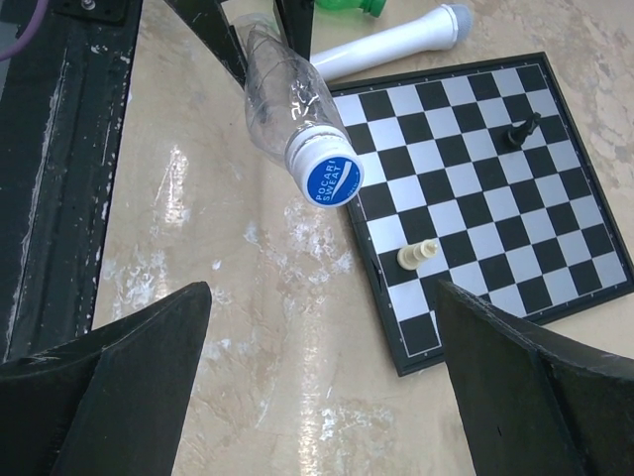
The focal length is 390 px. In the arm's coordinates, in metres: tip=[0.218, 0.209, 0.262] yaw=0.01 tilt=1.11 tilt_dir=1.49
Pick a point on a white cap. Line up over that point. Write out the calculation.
White cap: at (324, 166)
Spot straight below the gripper: (276, 317)
Gap right in the picture ≈ 0.002 m
Gap up in the picture ≈ 0.053 m
Picture right, in the arm's axes = (cos(yaw), sin(yaw)) = (cos(0.01), sin(0.01)) = (1.000, 0.010)
Picture up, in the arm's axes = (-sin(yaw), cos(yaw)) = (-0.010, 1.000)
Move = gap right × picture right + gap up × picture up = 0.002 × (1.000, 0.010) + 0.053 × (-0.010, 1.000) = (0.001, 0.053) m
Goal = tip + move = (0.218, 0.209) + (0.001, 0.053) = (0.219, 0.262) m
Length of the move = √(0.001² + 0.053²) = 0.053 m
Lined up already (within 0.02 m)? 0.053 ≥ 0.02, so no
